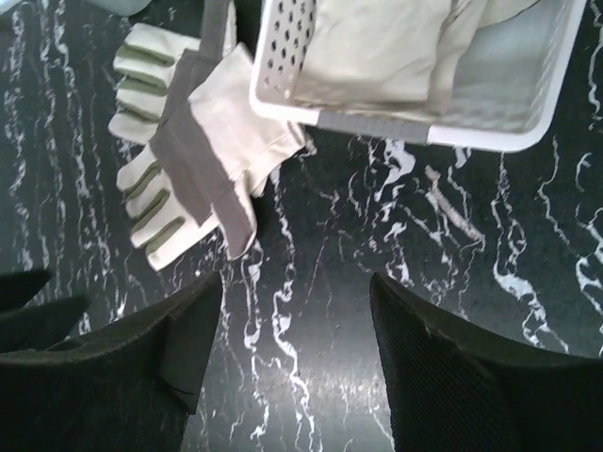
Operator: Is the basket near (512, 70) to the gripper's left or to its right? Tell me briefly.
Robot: Relative to my fingers, the basket near (512, 70) is on my right.
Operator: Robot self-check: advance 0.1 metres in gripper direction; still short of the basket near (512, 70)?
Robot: Yep.
